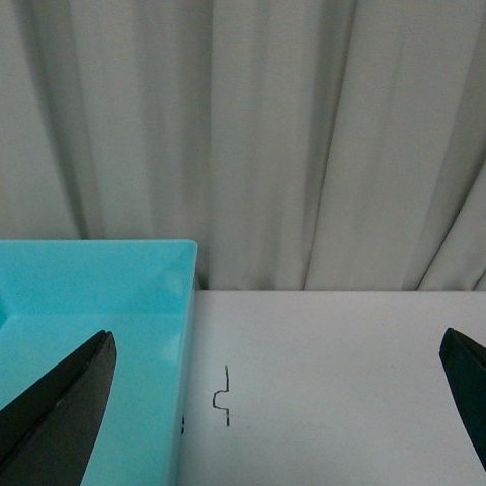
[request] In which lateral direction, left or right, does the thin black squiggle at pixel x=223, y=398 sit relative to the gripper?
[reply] It's left for the thin black squiggle at pixel x=223, y=398.
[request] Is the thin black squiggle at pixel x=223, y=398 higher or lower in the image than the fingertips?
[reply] In the image, the thin black squiggle at pixel x=223, y=398 appears lower than the fingertips.
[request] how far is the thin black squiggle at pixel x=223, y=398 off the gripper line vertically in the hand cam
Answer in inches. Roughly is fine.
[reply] That's 10 in down, gripper frame.
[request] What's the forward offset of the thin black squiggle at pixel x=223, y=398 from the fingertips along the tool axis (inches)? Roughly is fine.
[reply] Looks like 8 in.
